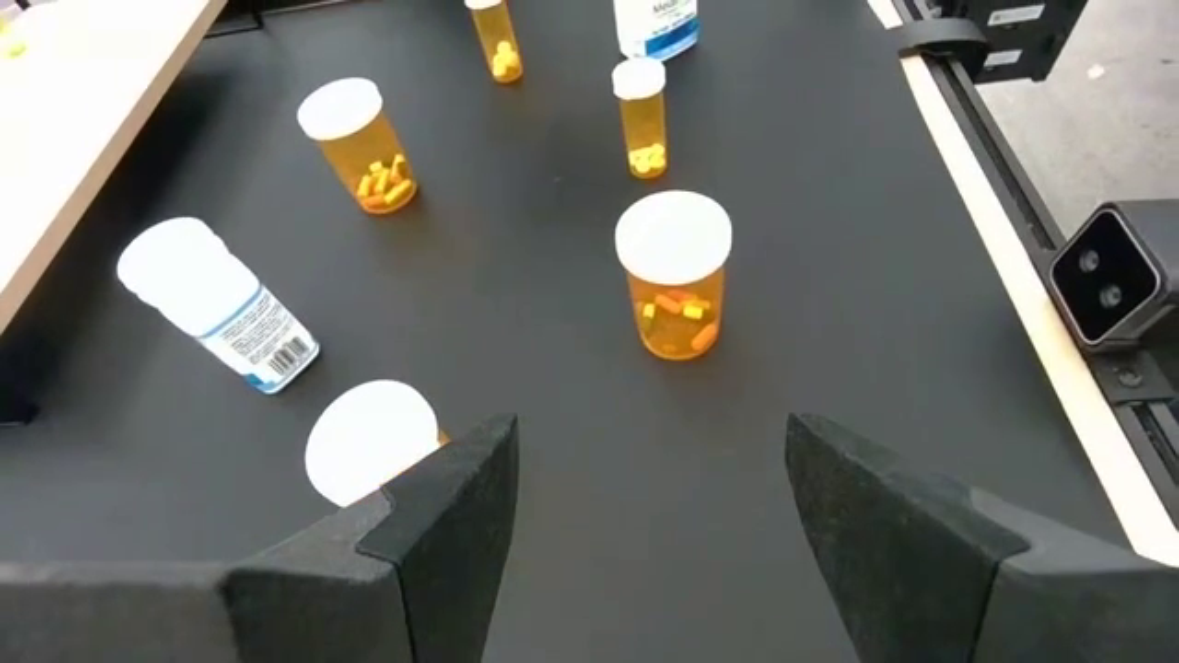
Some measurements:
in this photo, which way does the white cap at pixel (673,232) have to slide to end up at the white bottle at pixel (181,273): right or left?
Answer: Left
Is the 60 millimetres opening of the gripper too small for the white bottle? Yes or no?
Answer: No
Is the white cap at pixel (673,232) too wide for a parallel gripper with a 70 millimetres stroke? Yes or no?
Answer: No
